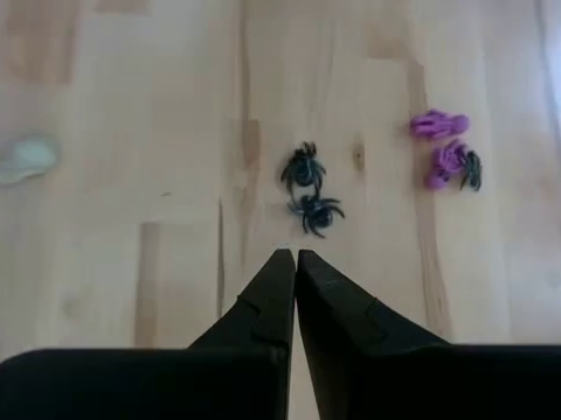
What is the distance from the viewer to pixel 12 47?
0.694ft

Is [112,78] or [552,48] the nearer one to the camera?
[112,78]

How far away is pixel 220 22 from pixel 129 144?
9.5 cm

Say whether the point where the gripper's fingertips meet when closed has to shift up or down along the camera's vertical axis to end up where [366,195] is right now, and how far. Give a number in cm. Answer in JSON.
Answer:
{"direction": "up", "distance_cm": 2.7}

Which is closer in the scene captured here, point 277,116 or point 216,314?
point 216,314

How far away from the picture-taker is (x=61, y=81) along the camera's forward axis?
21.3cm

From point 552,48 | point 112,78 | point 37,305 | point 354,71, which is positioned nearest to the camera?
point 37,305

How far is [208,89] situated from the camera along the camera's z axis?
0.23 meters

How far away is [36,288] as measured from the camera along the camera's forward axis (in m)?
0.19

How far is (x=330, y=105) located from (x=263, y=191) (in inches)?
2.74

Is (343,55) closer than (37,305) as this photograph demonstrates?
No

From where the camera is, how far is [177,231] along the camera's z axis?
21.0 centimetres

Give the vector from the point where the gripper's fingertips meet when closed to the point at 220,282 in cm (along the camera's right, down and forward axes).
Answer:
(-4.0, 2.2, 9.9)

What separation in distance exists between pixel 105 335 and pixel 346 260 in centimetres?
13.7

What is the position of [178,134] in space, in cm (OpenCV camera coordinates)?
(-5.9, -4.4, 21.9)

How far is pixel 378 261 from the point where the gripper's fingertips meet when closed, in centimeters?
12.7

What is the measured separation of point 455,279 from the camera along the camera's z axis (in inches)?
9.08

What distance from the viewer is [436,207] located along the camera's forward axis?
0.24 m

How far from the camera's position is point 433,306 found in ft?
0.74

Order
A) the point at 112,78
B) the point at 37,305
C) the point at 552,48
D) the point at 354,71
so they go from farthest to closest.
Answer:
the point at 552,48 → the point at 354,71 → the point at 112,78 → the point at 37,305

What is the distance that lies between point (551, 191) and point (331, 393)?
0.25 m

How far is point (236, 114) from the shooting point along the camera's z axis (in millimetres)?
226

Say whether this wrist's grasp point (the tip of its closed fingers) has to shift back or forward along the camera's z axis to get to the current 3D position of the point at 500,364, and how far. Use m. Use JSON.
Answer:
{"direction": "back", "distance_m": 0.073}

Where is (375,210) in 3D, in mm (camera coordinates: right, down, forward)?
(57, 0, 230)

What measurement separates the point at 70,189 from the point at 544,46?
32.4 cm

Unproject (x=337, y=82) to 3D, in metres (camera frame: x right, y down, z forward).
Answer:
(0.035, -0.080, 0.240)

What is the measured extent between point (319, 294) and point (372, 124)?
18.1 centimetres
